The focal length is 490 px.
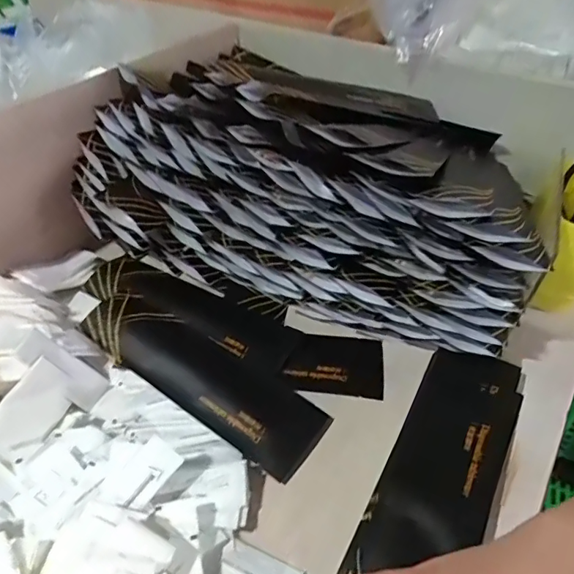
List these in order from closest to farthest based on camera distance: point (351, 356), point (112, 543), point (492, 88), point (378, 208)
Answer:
point (112, 543)
point (378, 208)
point (351, 356)
point (492, 88)

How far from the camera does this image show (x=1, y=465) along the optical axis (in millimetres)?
387

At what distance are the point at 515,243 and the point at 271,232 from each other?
240 millimetres

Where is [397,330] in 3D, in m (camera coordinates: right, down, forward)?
(0.114, 0.045, 0.508)

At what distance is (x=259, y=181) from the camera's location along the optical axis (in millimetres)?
523

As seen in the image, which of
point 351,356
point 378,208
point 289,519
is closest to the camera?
point 289,519

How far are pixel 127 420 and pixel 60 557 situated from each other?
13.6 cm

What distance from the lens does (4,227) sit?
58.2 cm

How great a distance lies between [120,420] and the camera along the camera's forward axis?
0.453 meters

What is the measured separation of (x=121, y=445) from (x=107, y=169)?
13.78 inches

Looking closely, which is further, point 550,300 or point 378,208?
point 550,300

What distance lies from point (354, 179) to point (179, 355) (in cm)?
24.6

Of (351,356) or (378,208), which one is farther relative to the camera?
(351,356)

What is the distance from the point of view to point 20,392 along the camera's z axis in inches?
16.69

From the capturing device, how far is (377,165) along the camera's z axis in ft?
1.399

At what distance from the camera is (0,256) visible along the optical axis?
58.4cm

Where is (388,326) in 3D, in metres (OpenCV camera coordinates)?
(0.105, 0.041, 0.509)

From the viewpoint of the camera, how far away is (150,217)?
1.857 feet

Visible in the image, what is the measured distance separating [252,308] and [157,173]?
0.625 ft

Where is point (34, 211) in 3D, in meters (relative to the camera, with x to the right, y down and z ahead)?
(-0.308, -0.092, 0.599)

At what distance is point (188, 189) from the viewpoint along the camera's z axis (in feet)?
1.830

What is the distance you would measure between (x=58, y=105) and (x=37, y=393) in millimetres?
333

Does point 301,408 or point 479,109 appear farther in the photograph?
point 479,109
